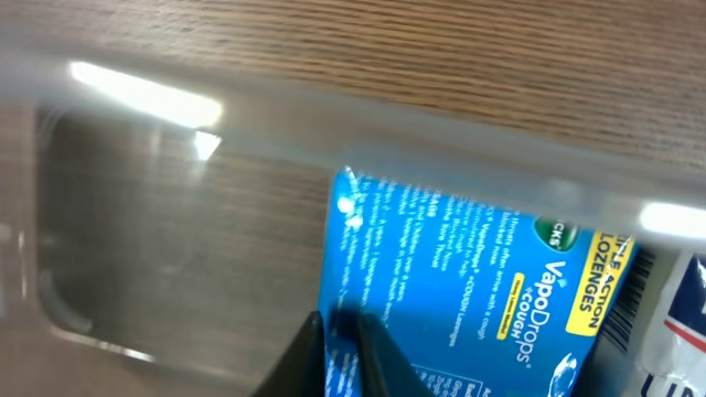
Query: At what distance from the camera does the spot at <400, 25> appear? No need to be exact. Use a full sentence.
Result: The spot at <400, 25> has a depth from the camera of 12 cm.
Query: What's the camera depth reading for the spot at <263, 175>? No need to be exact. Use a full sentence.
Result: The distance between the lens and the spot at <263, 175> is 13 cm.
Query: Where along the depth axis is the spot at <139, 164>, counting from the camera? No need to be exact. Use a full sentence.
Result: From the lens, the spot at <139, 164> is about 14 cm away.
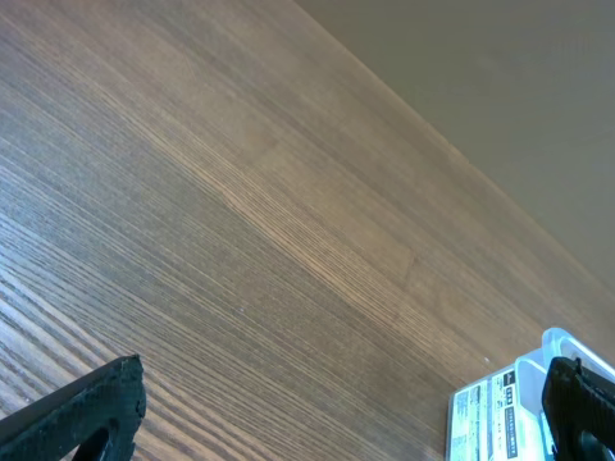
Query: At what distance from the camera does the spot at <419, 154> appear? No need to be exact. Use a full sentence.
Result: The spot at <419, 154> has a depth from the camera of 52 cm.
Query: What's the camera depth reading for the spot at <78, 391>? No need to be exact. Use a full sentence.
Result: The distance between the lens and the spot at <78, 391> is 8 cm.
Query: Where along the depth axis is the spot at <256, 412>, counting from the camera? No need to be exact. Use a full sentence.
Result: From the lens, the spot at <256, 412> is about 22 cm away.
